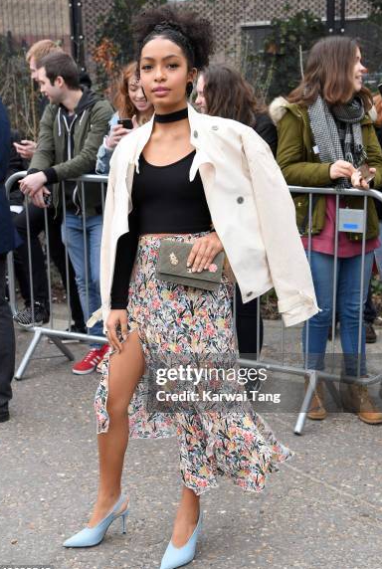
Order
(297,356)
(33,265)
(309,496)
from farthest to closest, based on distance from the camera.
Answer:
(33,265)
(297,356)
(309,496)

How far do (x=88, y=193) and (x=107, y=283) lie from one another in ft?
7.37

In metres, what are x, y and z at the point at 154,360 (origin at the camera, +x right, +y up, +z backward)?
(-0.14, -0.29, -3.10)

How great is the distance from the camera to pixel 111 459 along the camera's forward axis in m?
3.11

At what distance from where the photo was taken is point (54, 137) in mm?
5468

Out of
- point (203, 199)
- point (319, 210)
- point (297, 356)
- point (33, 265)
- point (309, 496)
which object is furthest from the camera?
point (33, 265)

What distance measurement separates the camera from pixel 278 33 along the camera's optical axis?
24.8 feet

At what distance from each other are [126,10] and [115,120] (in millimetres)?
3124

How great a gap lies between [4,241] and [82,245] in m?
1.04

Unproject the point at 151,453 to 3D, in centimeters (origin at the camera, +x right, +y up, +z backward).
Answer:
(-20, -85, -408)

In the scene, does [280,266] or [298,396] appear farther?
[298,396]

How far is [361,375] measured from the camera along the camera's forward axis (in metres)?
4.51

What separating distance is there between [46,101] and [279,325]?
277 centimetres

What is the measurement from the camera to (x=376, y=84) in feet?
23.1

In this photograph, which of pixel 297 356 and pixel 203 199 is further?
pixel 297 356

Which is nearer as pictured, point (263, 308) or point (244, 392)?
point (244, 392)

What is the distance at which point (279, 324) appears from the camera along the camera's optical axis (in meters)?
6.29

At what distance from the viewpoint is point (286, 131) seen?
4369 millimetres

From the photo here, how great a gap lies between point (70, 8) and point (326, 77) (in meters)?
4.25

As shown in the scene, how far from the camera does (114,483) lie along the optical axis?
3.18m

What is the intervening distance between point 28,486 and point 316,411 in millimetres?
1639

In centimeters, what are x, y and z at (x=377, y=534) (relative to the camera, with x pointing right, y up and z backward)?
(76, -102, -329)

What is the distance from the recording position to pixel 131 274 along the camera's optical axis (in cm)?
314
